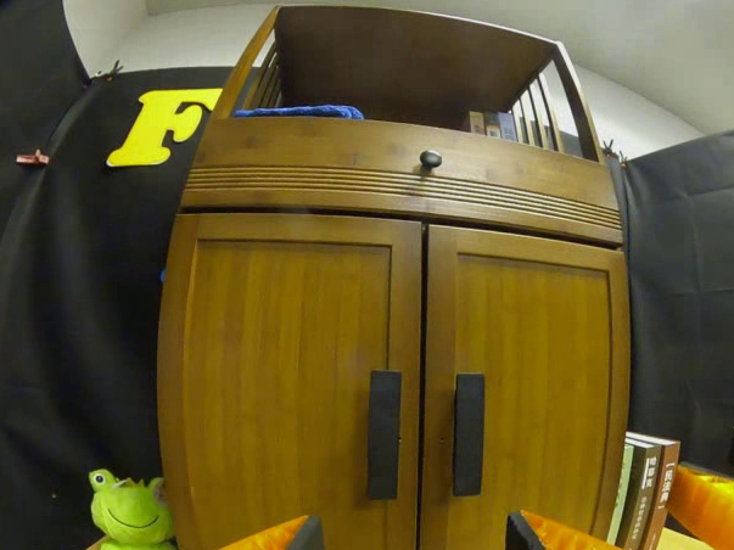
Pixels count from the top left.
**what depth is the spot at [653, 240] at
Roughly is fine.**
roughly 1067 mm

**The spot at [483, 374] is how far from the spot at [468, 409]? Roughly is fine.**
roughly 57 mm

**So is the spot at [623, 348] further from the camera than 900 mm, would you say?**
no

**Tell me the distance between the spot at [472, 335] and the spot at [488, 261]. Roughly is fine.**
roughly 100 mm

